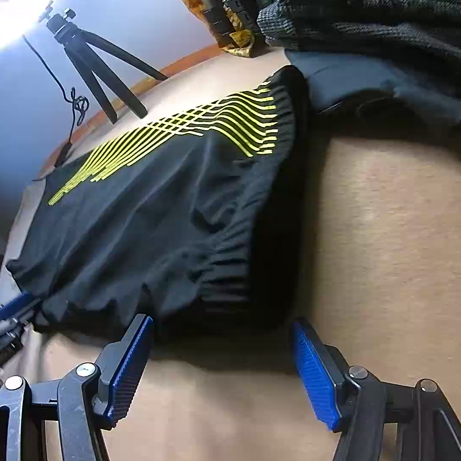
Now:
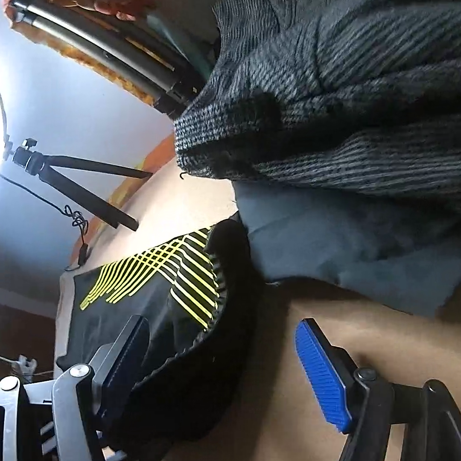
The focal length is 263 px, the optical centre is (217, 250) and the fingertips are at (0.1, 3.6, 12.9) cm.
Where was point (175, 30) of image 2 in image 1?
out of view
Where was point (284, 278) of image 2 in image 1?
[347, 97]
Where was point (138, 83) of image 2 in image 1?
out of view
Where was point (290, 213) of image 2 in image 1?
[346, 61]
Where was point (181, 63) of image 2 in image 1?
out of view
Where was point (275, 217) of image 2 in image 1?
[334, 63]
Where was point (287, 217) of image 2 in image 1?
[344, 63]
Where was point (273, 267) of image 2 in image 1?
[336, 90]
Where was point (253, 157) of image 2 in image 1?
[336, 16]
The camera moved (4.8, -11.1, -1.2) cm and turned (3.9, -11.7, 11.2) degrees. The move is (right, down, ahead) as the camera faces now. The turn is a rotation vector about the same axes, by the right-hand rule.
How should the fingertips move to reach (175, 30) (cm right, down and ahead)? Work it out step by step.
Match in image 1: out of view, so can't triangulate
Estimated depth ~ 18.9 cm
Right of the camera ~ -4.2 cm
Down from the camera ~ -21.7 cm
From the fingertips = (right, down, depth) - fingertips = (-4.2, -21.7, 18.9) - (0.1, 3.6, 12.9) = (-4.3, -25.3, 6.0) cm
Between the fingers? no
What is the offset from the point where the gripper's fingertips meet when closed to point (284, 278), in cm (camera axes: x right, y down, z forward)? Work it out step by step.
Match in image 1: (347, 97)
Lens distortion: too large to triangulate
Estimated depth ~ 12.2 cm
Right of the camera = (x - centre x) * depth / focal length = (284 - 217) * 12.2 / 263 = 3.1 cm
Down from the camera = (y - centre y) * depth / focal length = (278 - 250) * 12.2 / 263 = 1.3 cm
From the fingertips = (right, down, depth) - fingertips = (3.1, 1.3, 12.2) - (0.1, 3.6, 12.9) = (3.0, -2.3, -0.7) cm
Between the fingers? no
